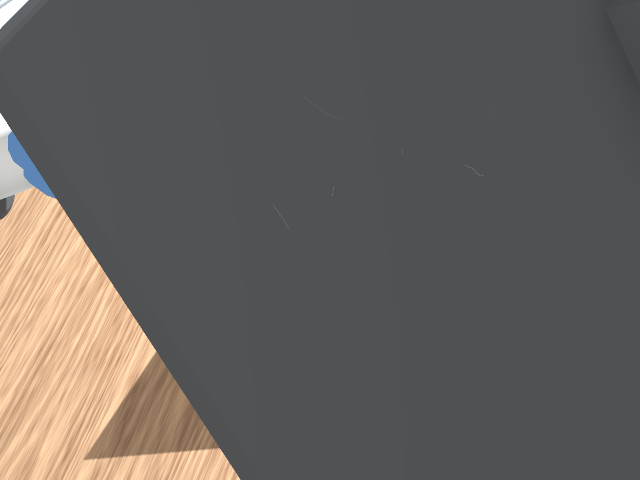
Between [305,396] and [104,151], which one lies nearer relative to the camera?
[104,151]

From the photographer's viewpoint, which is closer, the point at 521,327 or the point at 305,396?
the point at 305,396

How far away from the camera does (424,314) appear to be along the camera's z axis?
0.55 meters

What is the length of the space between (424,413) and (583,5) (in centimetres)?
18.1

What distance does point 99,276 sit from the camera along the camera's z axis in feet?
4.43

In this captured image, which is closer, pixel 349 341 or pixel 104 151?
pixel 104 151

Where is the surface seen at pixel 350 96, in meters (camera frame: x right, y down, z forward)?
(0.009, -0.042, 0.526)

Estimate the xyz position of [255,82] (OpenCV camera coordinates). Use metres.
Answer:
(-0.018, -0.043, 0.492)

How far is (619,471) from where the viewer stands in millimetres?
629

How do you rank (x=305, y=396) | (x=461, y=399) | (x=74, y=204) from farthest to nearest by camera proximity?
(x=461, y=399)
(x=305, y=396)
(x=74, y=204)

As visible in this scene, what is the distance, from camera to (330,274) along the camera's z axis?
0.51 m

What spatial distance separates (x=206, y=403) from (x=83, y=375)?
78.1cm

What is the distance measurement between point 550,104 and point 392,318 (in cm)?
12.4

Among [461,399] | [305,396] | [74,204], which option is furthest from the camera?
[461,399]

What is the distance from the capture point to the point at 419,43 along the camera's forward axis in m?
0.56

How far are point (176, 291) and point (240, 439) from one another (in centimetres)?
4.4

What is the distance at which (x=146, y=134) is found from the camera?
1.494 ft

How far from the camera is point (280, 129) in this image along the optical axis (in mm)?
499

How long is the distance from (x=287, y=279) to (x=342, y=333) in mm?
28

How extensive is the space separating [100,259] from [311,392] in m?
0.08

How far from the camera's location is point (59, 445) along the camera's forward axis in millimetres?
1172

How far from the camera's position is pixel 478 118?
1.902ft

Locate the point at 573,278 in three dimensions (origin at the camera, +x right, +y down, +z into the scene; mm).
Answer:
(87, 13, 617)
